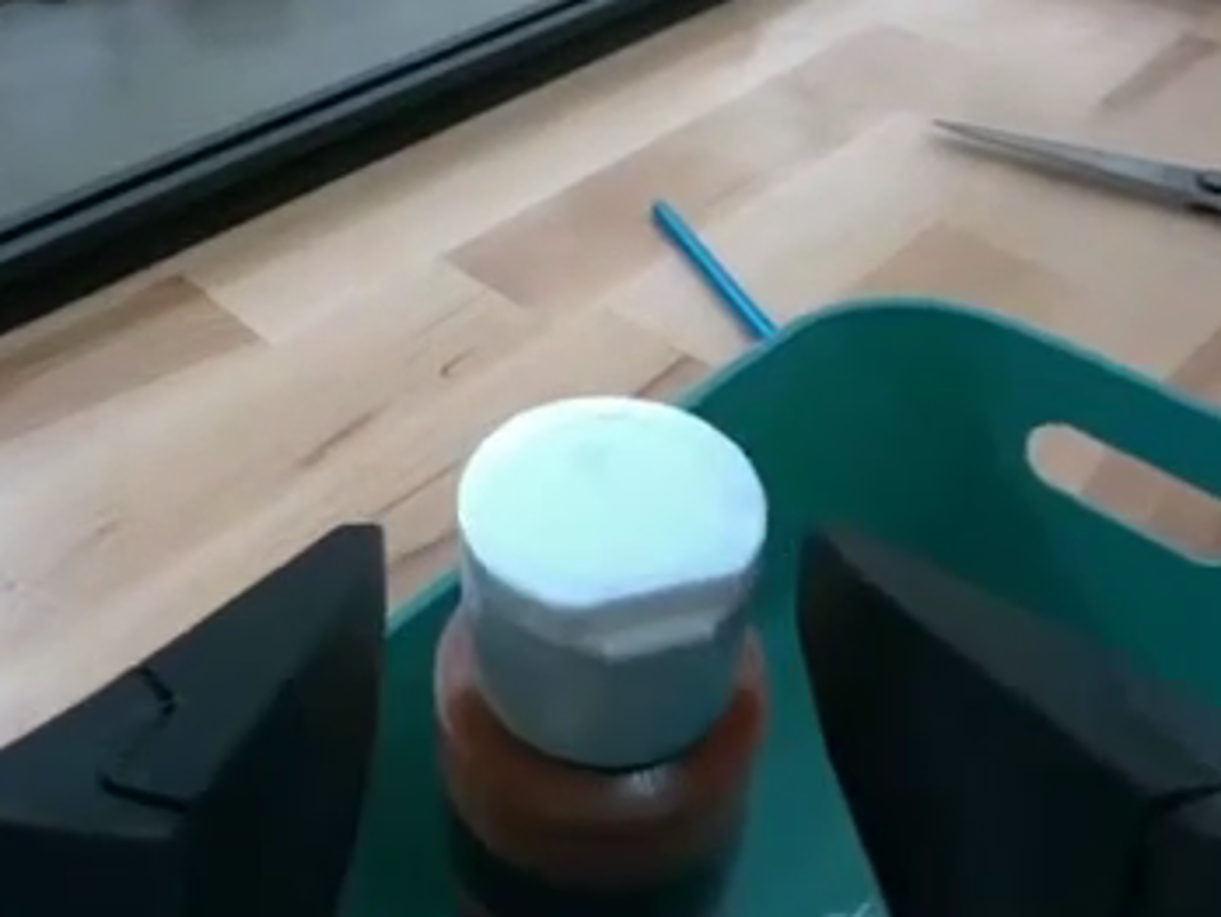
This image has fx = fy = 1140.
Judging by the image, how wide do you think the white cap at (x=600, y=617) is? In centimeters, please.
about 2.4 cm
